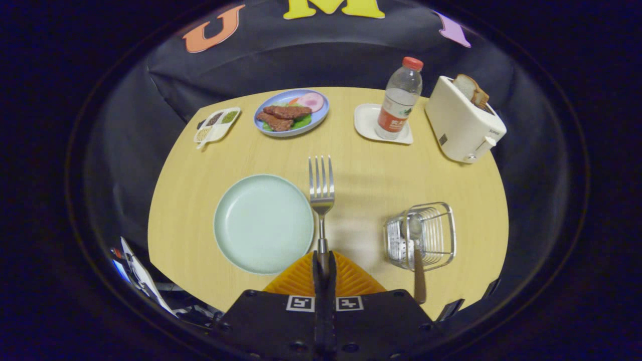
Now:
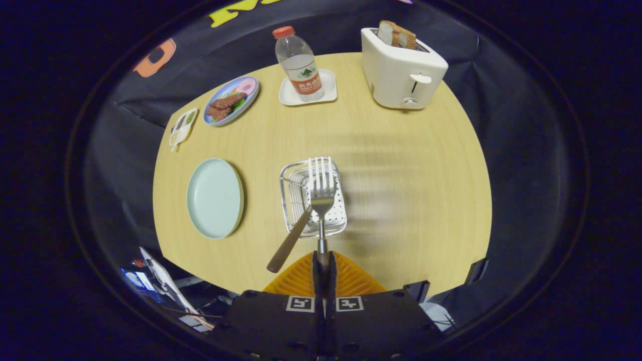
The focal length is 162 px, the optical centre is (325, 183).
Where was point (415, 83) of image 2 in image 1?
[482, 143]
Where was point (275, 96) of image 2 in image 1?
[347, 122]
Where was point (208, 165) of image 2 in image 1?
[261, 180]
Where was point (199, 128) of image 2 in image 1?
[241, 132]
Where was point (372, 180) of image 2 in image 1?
[438, 224]
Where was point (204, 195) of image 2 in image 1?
[241, 215]
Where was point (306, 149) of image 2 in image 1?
[386, 188]
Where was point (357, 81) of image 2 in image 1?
[424, 128]
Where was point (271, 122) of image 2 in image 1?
[345, 150]
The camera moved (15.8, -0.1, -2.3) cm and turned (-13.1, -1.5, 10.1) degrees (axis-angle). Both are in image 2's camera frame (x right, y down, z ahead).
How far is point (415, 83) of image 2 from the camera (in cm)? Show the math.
Match in image 1: (482, 143)
Lens distortion: too large to triangulate
Estimated depth ≈ 18.6 cm
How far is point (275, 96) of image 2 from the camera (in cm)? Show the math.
Match in image 1: (347, 122)
Lens distortion: too large to triangulate
Estimated depth ≈ 35.5 cm
